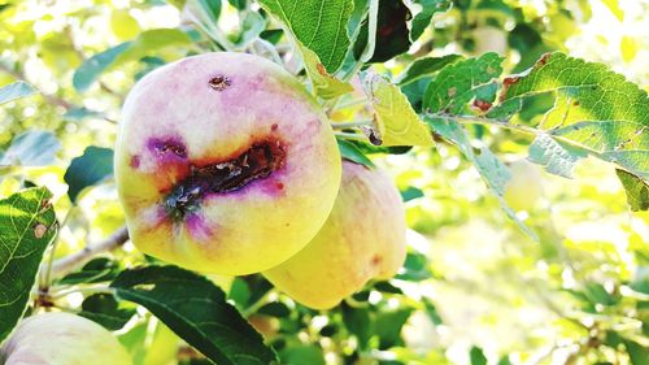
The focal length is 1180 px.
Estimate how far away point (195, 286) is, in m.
0.426
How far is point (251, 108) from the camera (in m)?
0.340
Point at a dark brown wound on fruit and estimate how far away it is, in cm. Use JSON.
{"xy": [225, 176], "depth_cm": 34.4}
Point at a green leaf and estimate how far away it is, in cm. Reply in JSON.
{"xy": [482, 165], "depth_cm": 38.7}
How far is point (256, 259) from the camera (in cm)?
35.1
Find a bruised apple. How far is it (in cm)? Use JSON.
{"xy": [225, 164], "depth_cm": 34.1}
